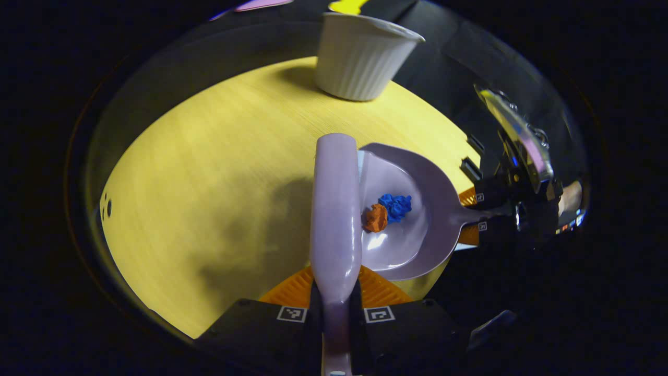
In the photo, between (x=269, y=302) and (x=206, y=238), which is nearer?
(x=269, y=302)

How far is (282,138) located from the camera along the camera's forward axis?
26.8 cm

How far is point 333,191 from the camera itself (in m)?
0.120

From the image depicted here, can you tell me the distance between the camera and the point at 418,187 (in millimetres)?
264

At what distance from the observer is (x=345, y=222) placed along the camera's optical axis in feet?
0.367

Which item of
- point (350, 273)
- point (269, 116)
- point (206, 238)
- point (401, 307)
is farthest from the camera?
point (269, 116)

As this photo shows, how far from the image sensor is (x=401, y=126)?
0.352 m

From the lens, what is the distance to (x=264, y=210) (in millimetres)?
225

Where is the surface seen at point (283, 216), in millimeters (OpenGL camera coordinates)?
(-71, -39, -229)

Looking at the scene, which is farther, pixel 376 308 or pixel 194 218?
pixel 194 218

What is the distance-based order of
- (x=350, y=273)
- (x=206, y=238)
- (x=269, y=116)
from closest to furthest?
(x=350, y=273)
(x=206, y=238)
(x=269, y=116)

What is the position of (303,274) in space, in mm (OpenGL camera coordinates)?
(-23, -73, -115)

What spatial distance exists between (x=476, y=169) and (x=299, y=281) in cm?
55.4

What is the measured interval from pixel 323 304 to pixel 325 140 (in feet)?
0.478

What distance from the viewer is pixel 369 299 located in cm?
8.3

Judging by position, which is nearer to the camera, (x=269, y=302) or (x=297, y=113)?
(x=269, y=302)

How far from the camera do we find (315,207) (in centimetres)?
11.9

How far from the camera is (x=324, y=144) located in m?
0.137

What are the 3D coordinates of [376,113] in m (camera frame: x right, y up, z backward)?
(0.102, 0.214, -0.346)

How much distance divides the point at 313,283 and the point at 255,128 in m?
0.291

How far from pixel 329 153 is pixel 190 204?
0.248m

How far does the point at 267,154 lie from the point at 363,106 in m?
0.256

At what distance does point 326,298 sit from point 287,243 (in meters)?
0.140
